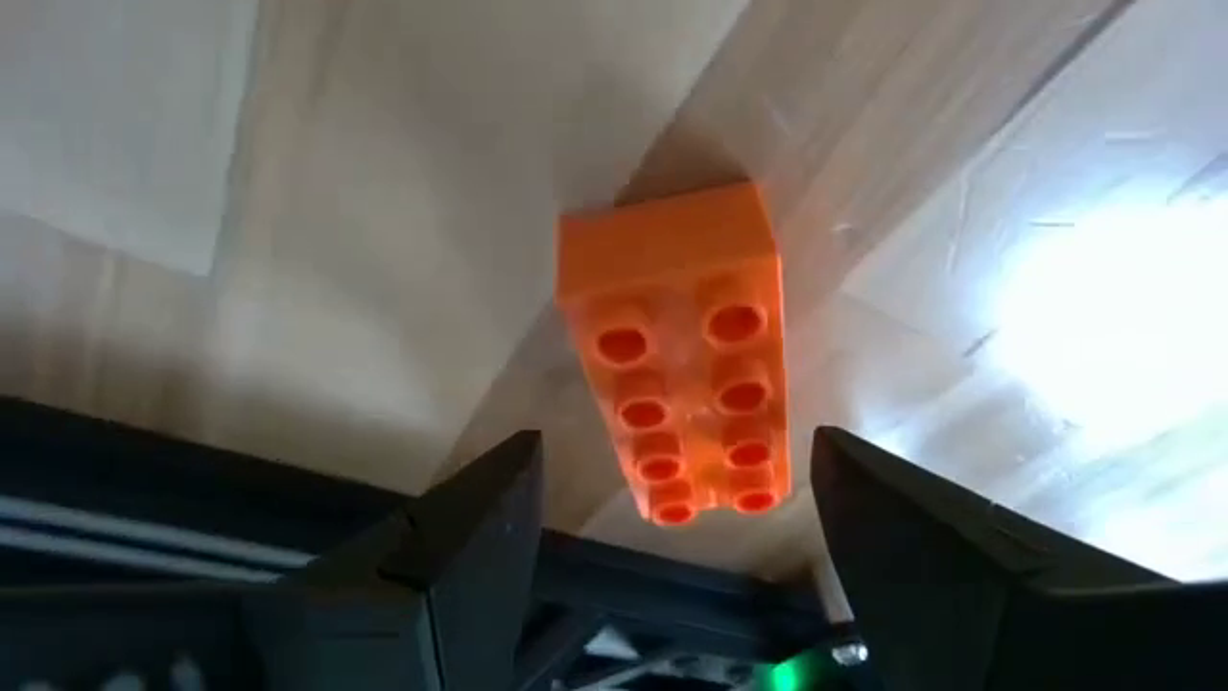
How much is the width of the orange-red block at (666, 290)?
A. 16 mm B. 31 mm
B
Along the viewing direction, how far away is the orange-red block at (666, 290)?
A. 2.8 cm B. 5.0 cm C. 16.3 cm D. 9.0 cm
D
